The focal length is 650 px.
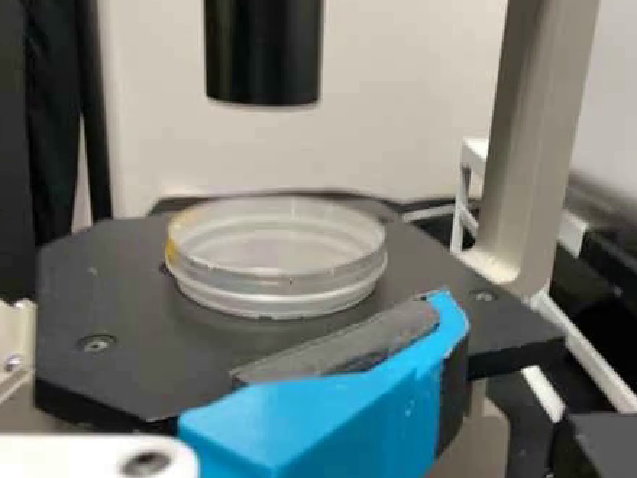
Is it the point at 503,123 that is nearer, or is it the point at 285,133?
the point at 503,123

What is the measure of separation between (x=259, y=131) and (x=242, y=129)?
0.03m

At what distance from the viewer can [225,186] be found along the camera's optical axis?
1039 mm

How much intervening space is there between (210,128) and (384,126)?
268mm

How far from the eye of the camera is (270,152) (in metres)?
1.02

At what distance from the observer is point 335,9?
3.116ft

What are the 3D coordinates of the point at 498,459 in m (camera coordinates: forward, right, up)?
(0.311, 0.086, -0.106)

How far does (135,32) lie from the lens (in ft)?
3.11

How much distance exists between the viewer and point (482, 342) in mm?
247

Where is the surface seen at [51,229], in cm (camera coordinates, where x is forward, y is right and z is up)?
(100.9, -39.7, 1.4)

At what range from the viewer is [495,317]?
26.7cm

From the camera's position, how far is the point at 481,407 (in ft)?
0.97

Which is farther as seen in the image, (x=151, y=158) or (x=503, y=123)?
(x=151, y=158)

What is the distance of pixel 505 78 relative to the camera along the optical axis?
1.095 ft

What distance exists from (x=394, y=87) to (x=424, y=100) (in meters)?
0.05

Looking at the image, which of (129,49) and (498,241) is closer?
(498,241)

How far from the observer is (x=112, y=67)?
37.89 inches

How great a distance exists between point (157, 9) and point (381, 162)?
1.311ft

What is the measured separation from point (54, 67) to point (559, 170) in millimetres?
792

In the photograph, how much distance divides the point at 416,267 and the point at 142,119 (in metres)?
0.77

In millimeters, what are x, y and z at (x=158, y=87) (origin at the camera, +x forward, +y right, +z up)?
(978, -234, 223)
